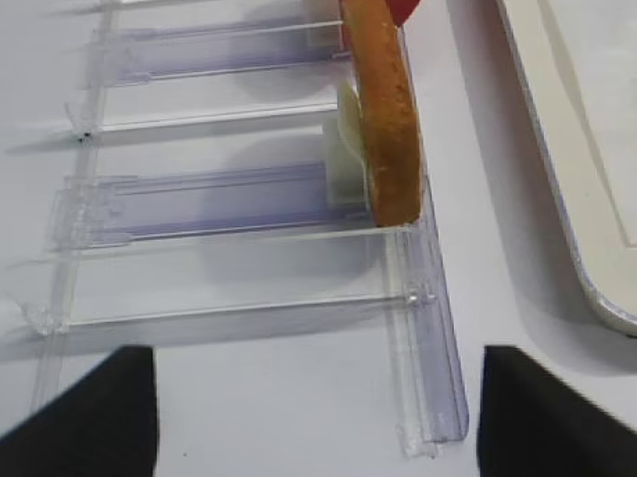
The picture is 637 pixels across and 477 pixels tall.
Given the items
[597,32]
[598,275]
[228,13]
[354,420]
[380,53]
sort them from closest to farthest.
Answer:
[380,53], [354,420], [598,275], [597,32], [228,13]

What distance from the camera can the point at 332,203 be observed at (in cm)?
33.0

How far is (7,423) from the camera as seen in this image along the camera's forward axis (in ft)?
0.955

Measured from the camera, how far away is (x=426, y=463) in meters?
0.267

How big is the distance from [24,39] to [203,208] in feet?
0.605

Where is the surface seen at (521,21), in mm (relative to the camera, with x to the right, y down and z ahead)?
(116, -124, 391)

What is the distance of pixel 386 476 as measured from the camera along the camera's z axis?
26.6 centimetres

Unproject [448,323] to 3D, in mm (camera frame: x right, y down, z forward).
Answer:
(57, 37, 298)

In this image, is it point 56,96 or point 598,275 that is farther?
point 56,96

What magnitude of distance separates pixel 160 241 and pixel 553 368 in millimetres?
189

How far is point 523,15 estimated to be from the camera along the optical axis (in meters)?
0.392

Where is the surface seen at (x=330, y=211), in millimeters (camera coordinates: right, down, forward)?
(6, -13, 333)

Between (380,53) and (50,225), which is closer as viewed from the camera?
(380,53)

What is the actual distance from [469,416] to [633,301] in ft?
0.292

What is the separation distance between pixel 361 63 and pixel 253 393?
14.3 centimetres

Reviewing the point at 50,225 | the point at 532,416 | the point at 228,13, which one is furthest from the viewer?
the point at 228,13

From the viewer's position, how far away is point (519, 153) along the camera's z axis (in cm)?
34.4

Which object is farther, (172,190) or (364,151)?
(172,190)

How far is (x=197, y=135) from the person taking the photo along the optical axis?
1.209 ft

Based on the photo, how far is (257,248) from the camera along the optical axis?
0.327 meters

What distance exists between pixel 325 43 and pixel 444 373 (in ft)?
0.668

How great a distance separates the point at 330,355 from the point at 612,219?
14.5 centimetres

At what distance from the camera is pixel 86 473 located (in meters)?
0.088
